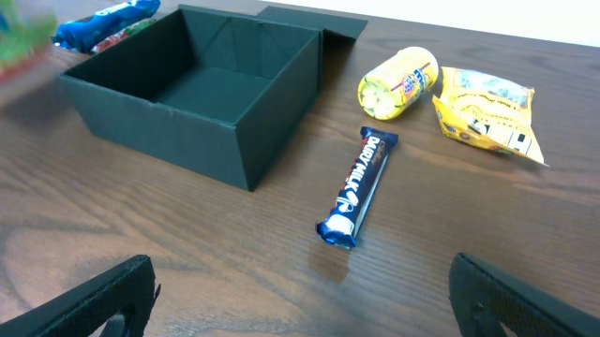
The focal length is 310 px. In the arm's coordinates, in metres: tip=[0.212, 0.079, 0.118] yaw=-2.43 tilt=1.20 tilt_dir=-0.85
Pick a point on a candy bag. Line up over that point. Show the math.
Candy bag: at (482, 104)
Going straight down, the gripper lands: below the image
Gap right in the image ≈ 0.182 m
Gap up in the image ≈ 0.216 m
Image right, in the arm's axes = (cos(yaw), sin(yaw)) = (cos(-2.43), sin(-2.43)) = (-0.757, -0.653)
Image up, in the arm's axes = (-sin(yaw), cos(yaw)) = (0.653, -0.757)
Move = gap right * image right + gap up * image up = 0.182 * (-0.757, -0.653) + 0.216 * (0.653, -0.757) = (0.003, -0.282) m
Goal = tip + move = (0.212, 0.079) + (0.003, -0.282) = (0.215, -0.203) m
Length of the move = sqrt(0.003^2 + (-0.282)^2) = 0.282 m
Lined up before moving (within 0.02 m)? 0.282 >= 0.02, so no
